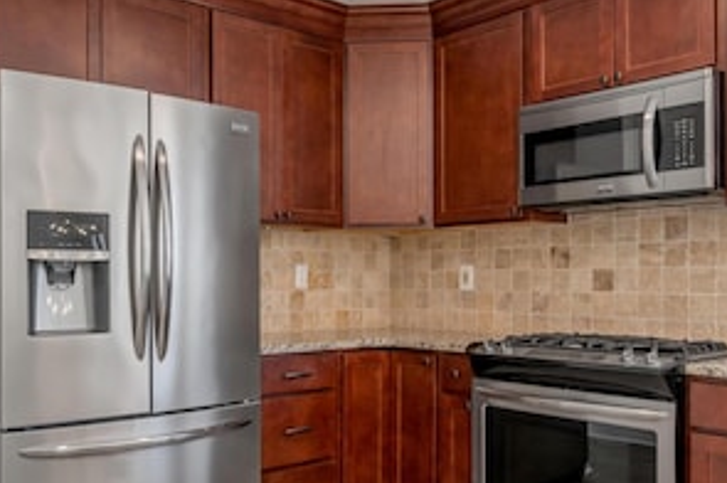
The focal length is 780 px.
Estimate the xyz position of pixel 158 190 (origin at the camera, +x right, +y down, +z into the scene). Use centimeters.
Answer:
(-69, -16, 260)

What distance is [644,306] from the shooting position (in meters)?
3.28

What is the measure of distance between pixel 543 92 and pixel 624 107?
0.41 metres

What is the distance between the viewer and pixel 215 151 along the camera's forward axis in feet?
9.18

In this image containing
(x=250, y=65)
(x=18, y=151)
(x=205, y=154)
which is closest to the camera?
(x=18, y=151)

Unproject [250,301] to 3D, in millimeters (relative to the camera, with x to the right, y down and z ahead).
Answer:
(-424, 227, 2864)

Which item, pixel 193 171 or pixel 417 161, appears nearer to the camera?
pixel 193 171

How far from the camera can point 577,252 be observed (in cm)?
353

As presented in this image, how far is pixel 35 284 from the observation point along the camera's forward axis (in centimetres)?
236

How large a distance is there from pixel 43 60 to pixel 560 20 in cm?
201

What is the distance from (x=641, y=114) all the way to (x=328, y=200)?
1409 mm

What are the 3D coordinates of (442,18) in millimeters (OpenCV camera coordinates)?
(350, -1015, 3782)

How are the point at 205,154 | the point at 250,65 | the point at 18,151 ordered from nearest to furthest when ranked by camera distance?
the point at 18,151, the point at 205,154, the point at 250,65

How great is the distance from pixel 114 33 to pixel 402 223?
1527 mm

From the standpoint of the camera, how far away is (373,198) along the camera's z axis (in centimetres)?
377

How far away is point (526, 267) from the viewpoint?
3.71 meters

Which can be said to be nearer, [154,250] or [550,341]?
[154,250]

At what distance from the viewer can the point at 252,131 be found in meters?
2.93

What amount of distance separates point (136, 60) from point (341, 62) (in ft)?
3.64

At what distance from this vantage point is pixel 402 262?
4.31m

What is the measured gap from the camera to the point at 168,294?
259cm

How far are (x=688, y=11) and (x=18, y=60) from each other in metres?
2.34

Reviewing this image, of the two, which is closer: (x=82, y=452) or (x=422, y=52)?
(x=82, y=452)
